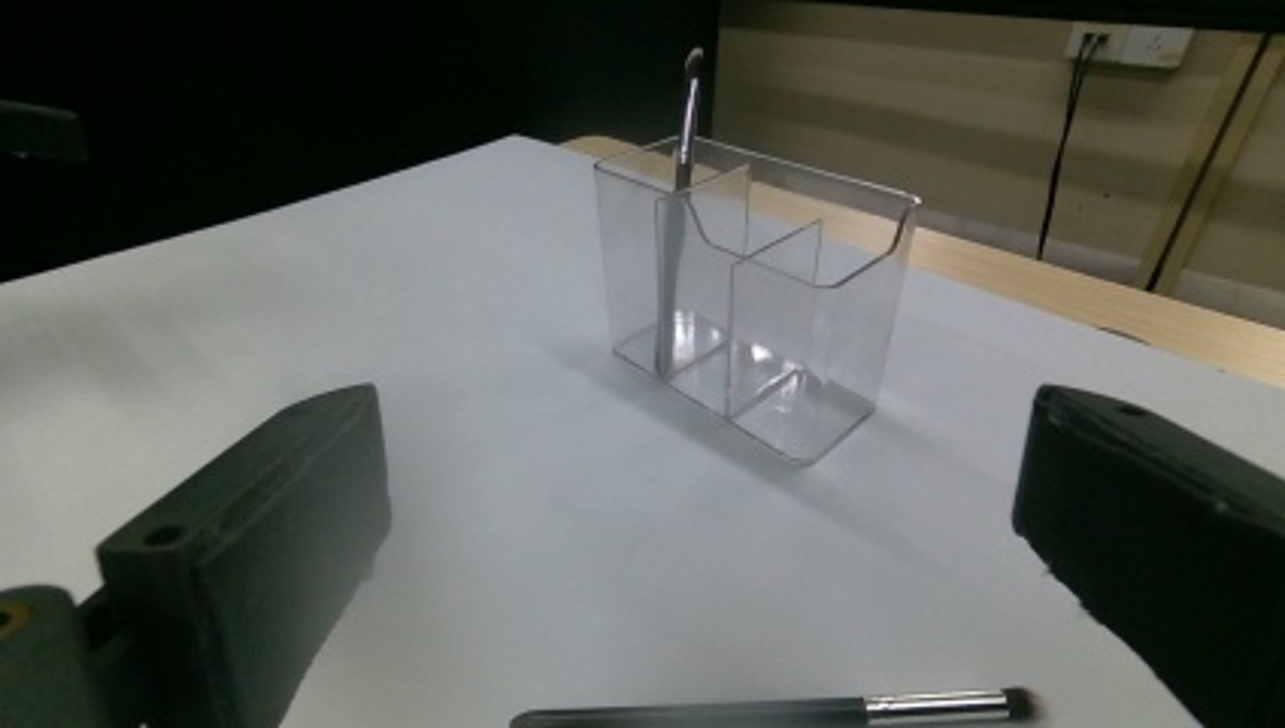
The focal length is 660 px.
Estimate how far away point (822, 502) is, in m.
0.259
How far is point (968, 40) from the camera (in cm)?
126.9
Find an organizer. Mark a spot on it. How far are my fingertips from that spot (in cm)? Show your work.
Where the fingertips would meet: at (693, 400), depth: about 11.2 cm
Organizer: at (753, 259), depth: about 24.5 cm
Forward = object depth - fingertip depth = 24.5 - 11.2 = 13.3 cm
Right of the fingertips: about 3.3 cm
Down from the fingertips: about -4.5 cm
Distance = sqrt(forward^2 + right^2 + down^2) = sqrt(13.3^2 + 3.3^2 + (-4.5)^2) = 14.4 cm
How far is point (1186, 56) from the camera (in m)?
1.070
